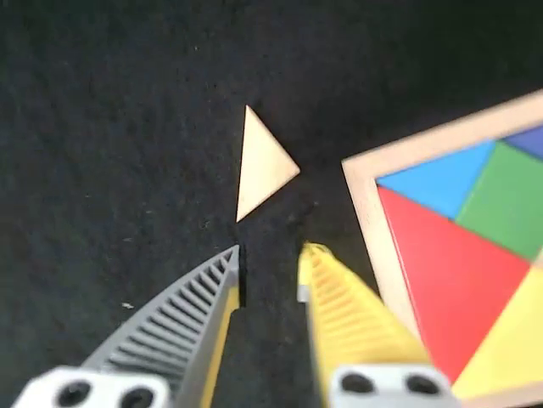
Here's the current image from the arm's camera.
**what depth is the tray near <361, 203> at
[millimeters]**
158 mm

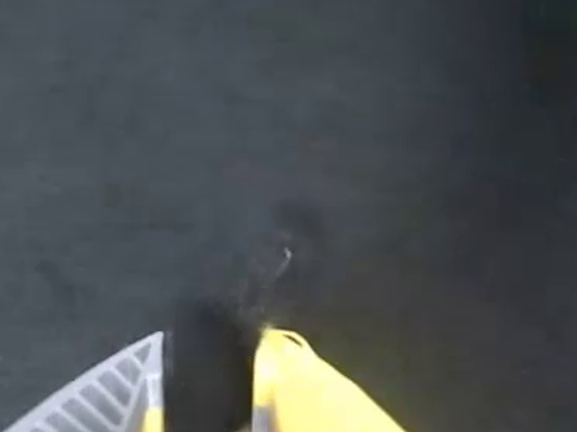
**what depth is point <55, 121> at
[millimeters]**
118 mm

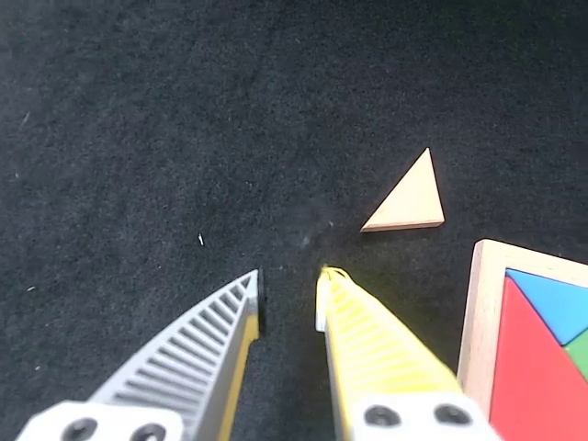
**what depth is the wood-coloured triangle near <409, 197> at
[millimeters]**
176 mm

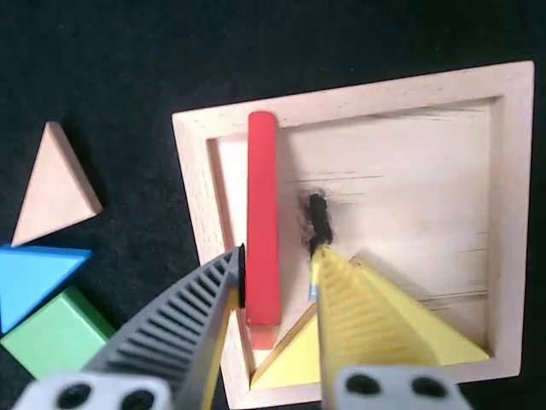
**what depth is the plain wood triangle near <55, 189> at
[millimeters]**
133 mm

